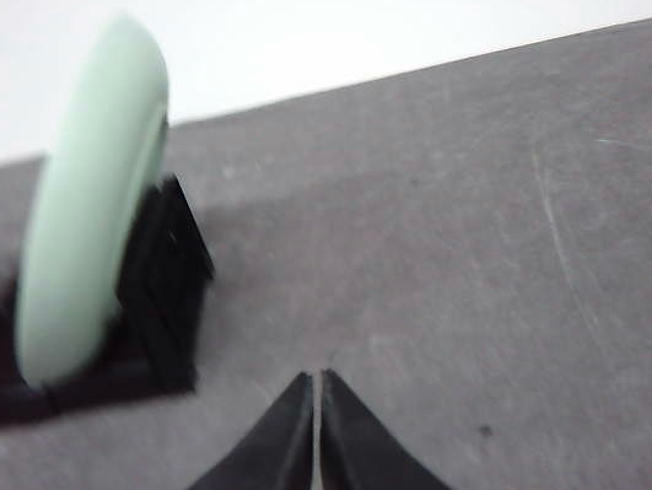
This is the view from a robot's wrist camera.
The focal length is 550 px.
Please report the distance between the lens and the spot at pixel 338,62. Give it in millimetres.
About 679 mm

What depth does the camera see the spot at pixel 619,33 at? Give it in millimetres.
About 631 mm

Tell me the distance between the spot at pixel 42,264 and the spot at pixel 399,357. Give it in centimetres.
About 17.6 cm

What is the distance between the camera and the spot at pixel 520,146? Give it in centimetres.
About 45.8 cm

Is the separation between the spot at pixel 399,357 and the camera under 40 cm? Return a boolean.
True

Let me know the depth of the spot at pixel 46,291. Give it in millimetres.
About 225 mm

